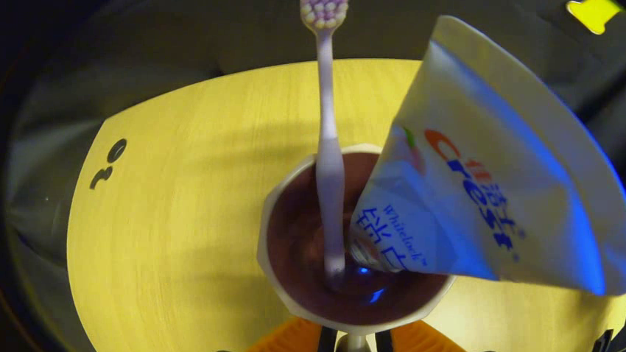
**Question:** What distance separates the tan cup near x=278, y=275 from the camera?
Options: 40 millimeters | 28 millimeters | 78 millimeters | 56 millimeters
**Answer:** 78 millimeters

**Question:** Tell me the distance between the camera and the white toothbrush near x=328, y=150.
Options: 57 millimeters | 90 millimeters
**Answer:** 90 millimeters

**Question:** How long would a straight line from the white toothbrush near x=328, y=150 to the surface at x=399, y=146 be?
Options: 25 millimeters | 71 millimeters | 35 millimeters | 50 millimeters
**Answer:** 35 millimeters

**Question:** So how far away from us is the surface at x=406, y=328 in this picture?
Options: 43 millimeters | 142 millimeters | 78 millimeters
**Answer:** 78 millimeters

